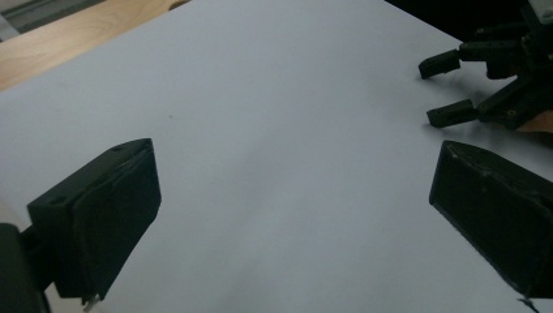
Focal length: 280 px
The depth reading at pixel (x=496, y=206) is 69 mm.
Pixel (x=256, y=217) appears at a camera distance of 233 mm.
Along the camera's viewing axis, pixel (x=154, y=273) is 201 mm out.
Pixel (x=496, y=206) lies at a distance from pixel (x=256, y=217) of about 182 mm.
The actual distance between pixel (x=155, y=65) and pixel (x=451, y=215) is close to 312 mm.
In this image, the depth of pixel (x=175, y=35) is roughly 337 mm.
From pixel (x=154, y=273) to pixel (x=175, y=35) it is 267 mm.
